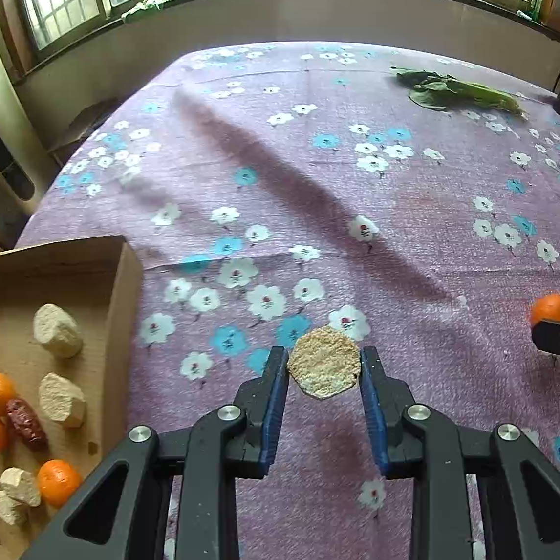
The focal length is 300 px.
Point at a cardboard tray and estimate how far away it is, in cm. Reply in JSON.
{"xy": [93, 279], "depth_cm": 18.8}
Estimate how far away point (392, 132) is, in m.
0.28
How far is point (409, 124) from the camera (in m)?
0.29
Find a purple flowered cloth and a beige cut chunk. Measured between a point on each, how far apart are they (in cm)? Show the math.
Purple flowered cloth: pixel (280, 188), depth: about 23.1 cm
Beige cut chunk: pixel (323, 362), depth: about 11.4 cm
Offset in the image plane: about 10.9 cm
Depth offset = 23.1 - 11.4 = 11.7 cm
Total distance = sqrt(offset in the image plane^2 + depth offset^2) = sqrt(10.9^2 + 11.7^2) = 16.0 cm
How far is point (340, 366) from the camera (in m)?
0.11
